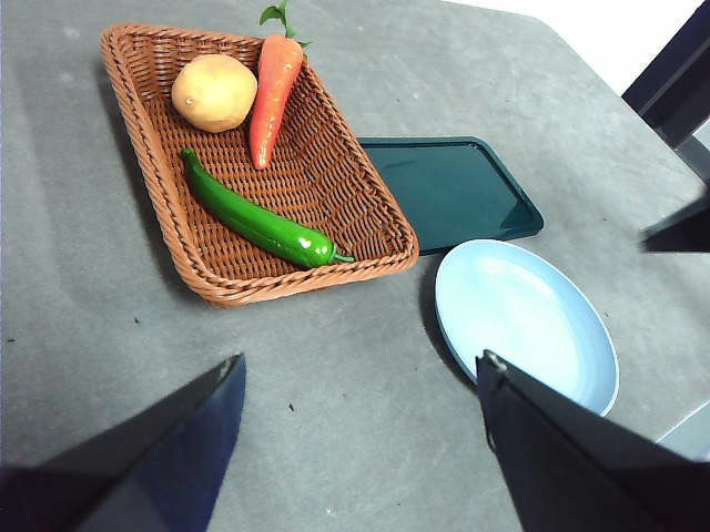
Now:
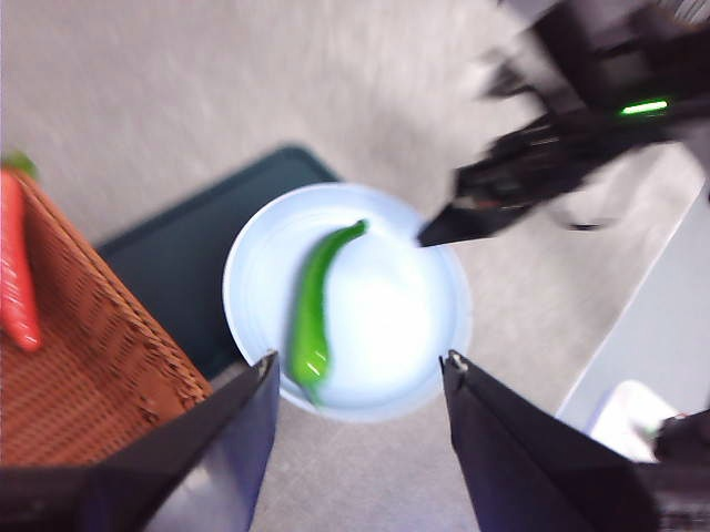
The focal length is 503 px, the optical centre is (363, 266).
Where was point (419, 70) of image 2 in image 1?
[580, 137]
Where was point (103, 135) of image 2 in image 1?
[341, 80]
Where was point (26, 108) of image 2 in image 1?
hidden
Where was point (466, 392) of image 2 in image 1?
on the gripper
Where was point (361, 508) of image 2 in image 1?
hidden
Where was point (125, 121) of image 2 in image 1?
[358, 78]
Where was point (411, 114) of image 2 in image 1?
[570, 161]
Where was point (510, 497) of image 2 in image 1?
on the gripper
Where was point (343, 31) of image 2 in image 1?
[524, 90]
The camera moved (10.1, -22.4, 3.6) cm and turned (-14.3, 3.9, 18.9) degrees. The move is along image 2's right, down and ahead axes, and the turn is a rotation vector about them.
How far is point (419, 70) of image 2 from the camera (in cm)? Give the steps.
In image 1: (580, 137)
Lens distortion: small
With the camera's turn undone = (580, 137) rotated by (14.3, -3.9, -18.9) degrees = (485, -69)
Disparity in y = -69 − 70 = -139 px
Pixels from centre = -69 − 266 = -335 px
Depth = (focal length × move down − pixels from centre × move ahead) / disparity = (503 × (-22.4) − (-335) × 3.6) / (-139) = (-11267.2 − (-1206)) / (-139) = -10061.2 / (-139) = 72.4 cm
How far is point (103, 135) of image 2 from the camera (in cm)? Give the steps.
In image 1: (341, 80)
Lens distortion: small
With the camera's turn undone = (341, 80) rotated by (14.3, -3.9, -18.9) degrees = (211, -54)
Disparity in y = -54 − 135 = -189 px
Pixels from centre = -54 − 266 = -320 px
Depth = (focal length × move down − pixels from centre × move ahead) / disparity = (503 × (-22.4) − (-320) × 3.6) / (-189) = (-11267.2 − (-1152)) / (-189) = -10115.2 / (-189) = 53.5 cm
